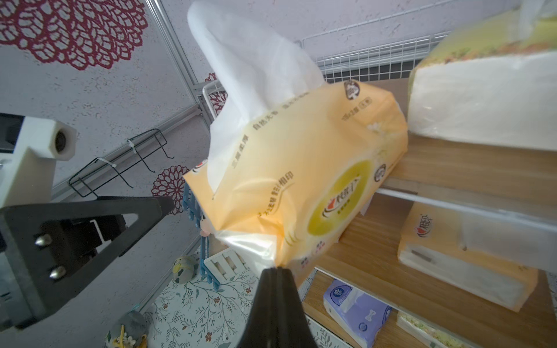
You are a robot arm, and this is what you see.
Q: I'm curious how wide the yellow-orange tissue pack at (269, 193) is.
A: For the yellow-orange tissue pack at (269, 193), the width is 3 inches.
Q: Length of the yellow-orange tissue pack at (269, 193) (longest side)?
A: A ruler laid along the yellow-orange tissue pack at (269, 193) would read about 5 inches.
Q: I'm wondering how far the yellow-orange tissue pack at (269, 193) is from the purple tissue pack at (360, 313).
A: Measured point to point, the purple tissue pack at (360, 313) and the yellow-orange tissue pack at (269, 193) are 16 inches apart.
